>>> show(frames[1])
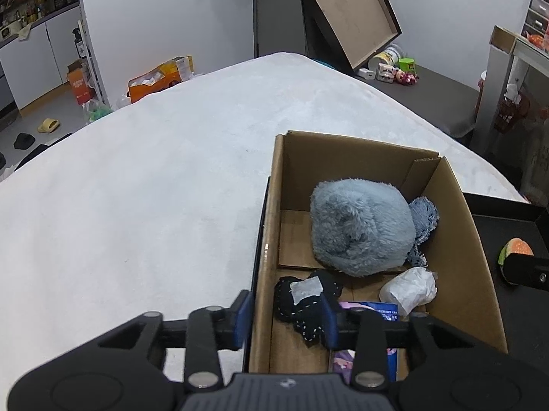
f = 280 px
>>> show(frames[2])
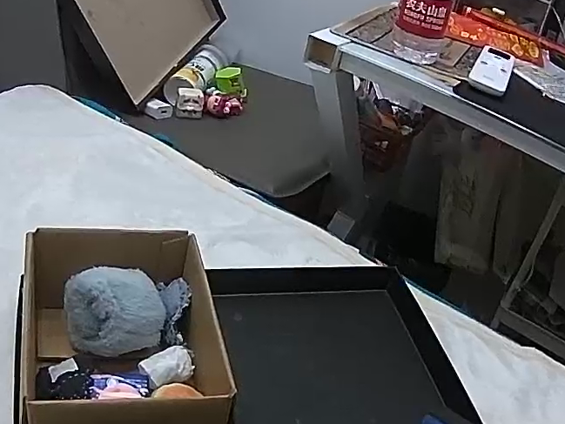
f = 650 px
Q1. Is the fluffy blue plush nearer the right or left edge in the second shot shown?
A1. Left

